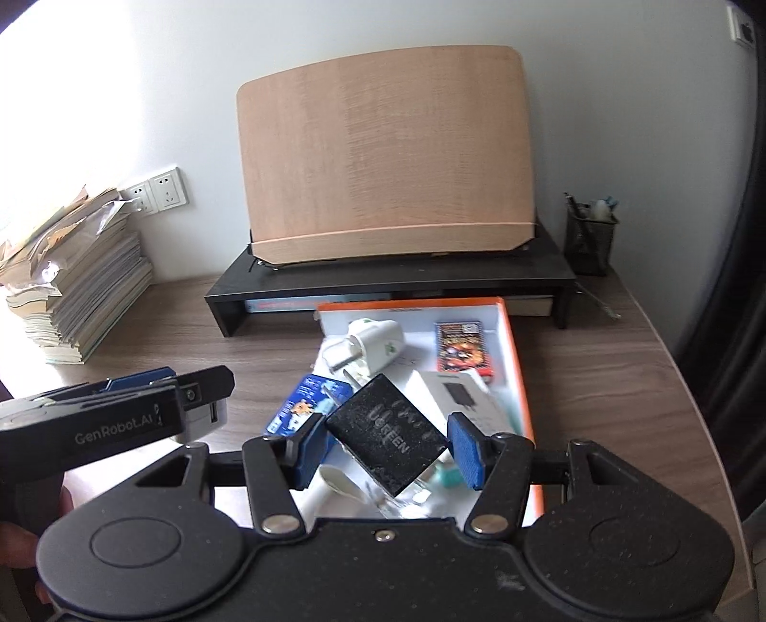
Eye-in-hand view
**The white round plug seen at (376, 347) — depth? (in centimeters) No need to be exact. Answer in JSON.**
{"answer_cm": 38}

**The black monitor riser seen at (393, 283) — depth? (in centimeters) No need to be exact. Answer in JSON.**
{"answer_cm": 41}

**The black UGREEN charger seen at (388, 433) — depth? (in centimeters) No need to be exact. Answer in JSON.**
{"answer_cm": 13}

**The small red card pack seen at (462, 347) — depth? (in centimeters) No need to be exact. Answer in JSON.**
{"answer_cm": 39}

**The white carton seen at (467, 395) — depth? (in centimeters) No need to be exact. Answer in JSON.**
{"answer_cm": 28}

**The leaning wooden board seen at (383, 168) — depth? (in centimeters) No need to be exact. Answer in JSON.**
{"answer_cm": 41}

